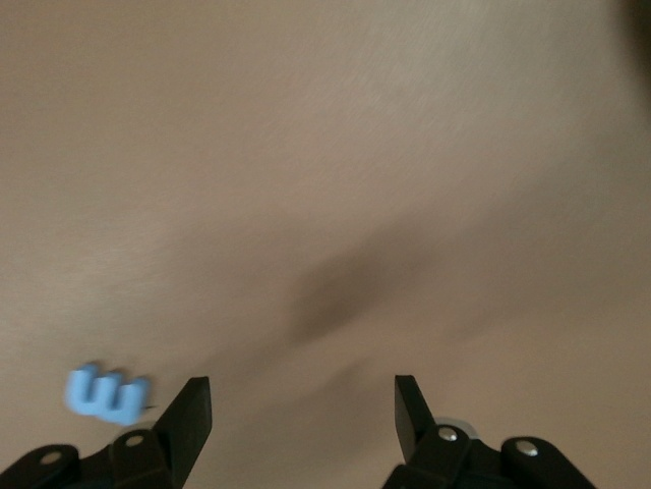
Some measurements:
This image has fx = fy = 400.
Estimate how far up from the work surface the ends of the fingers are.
3.8 centimetres
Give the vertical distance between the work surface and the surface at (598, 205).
0.0 centimetres
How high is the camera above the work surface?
18.9 centimetres
